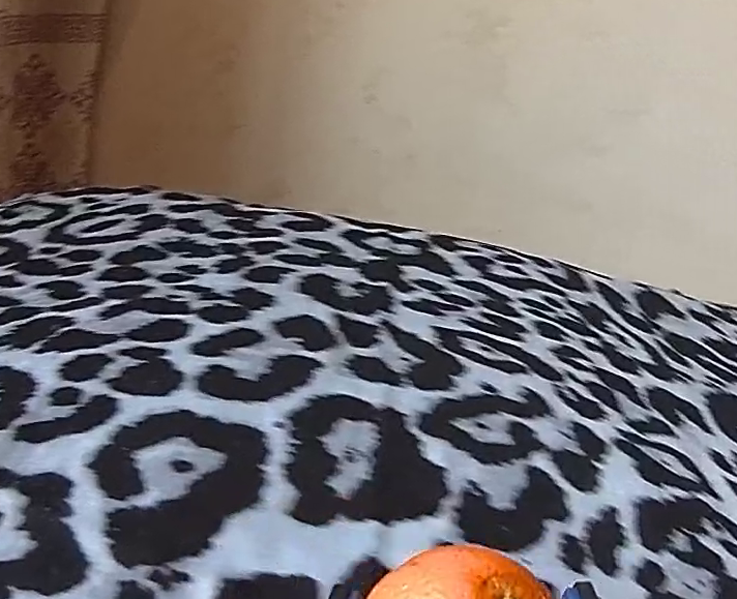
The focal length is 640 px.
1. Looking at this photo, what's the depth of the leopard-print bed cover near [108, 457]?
About 229 mm
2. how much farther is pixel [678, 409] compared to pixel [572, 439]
About 51 mm
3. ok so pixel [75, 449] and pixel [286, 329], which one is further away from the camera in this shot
Pixel [286, 329]
